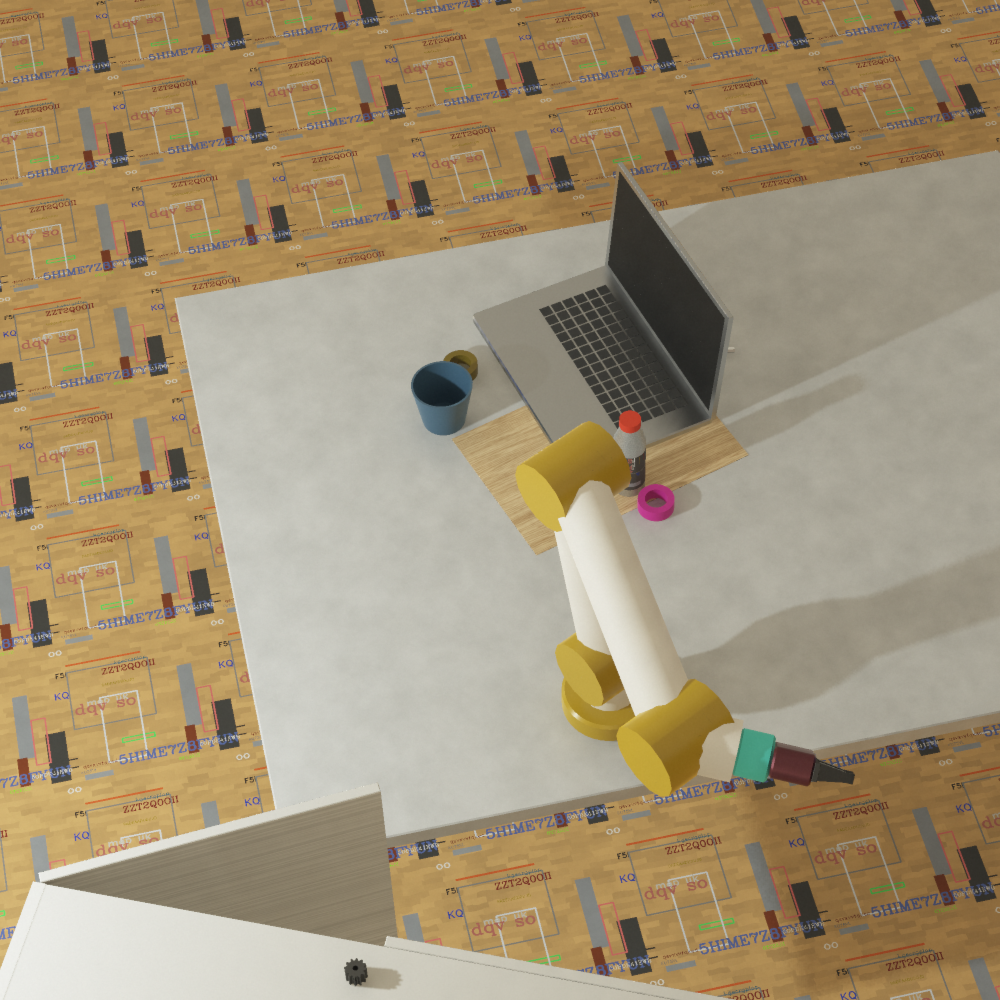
<question>If you stretched a string from the spot at (382, 964) straight to the cup at (442, 396), how long would it be?</question>
<answer>Around 3.4 feet</answer>
<question>If you stretched a string from the bottle at (632, 450) straight to the laptop at (618, 334), how long would it be?</question>
<answer>Around 1.0 feet</answer>
<question>If you stretched a string from the spot at (640, 394) straight to the spot at (769, 781), how long would it be?</question>
<answer>Around 2.4 feet</answer>
<question>If you stretched a string from the spot at (660, 278) straight to the spot at (711, 360), how long would it be?</question>
<answer>Around 0.5 feet</answer>
